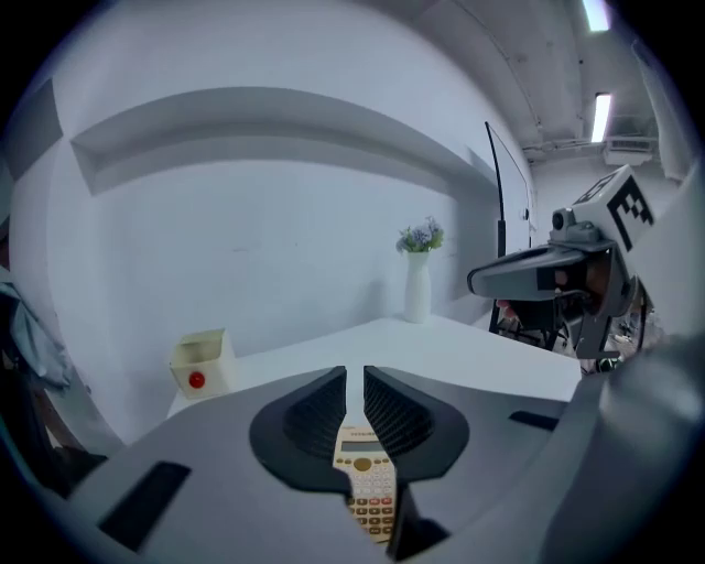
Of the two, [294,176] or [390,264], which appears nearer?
[294,176]

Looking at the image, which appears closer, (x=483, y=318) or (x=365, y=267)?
(x=365, y=267)

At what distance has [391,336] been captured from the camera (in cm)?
47.6

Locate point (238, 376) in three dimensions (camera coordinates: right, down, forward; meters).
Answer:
(-0.266, 0.221, 0.309)

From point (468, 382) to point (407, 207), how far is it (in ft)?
2.337

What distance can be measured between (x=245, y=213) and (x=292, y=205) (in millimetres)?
149

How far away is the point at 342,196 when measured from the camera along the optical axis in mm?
566

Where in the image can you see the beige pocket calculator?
(370, 496)

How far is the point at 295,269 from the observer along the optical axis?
52.8 centimetres

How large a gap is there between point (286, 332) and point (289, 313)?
6.9 cm

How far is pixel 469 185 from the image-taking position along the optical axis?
99.5 centimetres

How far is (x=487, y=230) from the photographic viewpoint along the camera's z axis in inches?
47.78

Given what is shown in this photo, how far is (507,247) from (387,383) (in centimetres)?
100.3

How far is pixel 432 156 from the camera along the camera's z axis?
26.88 inches

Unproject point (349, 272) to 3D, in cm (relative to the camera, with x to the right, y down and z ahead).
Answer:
(-1.4, -3.2, 62.5)

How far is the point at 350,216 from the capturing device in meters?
0.595

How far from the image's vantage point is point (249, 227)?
1.447 feet

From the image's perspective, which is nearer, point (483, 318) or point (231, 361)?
point (231, 361)
